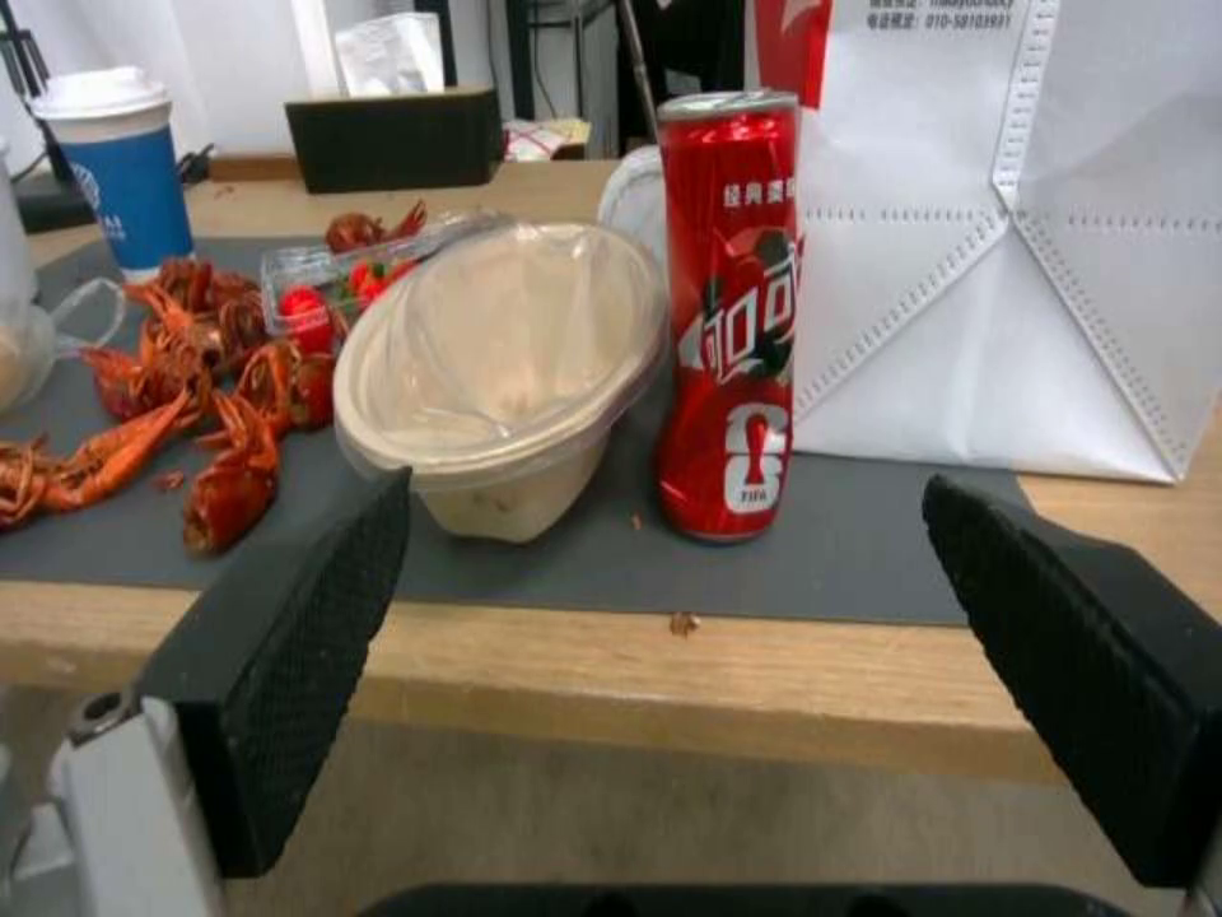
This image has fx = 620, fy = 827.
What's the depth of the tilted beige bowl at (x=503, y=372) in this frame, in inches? 13.0 inches, roughly.
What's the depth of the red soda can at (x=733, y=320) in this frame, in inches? 9.4 inches, roughly.
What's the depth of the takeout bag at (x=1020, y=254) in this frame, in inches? 10.8 inches, roughly.
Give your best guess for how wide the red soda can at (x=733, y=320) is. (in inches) Somewhere near 1.9 inches.
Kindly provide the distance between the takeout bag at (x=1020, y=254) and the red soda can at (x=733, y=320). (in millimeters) approx 145 millimeters
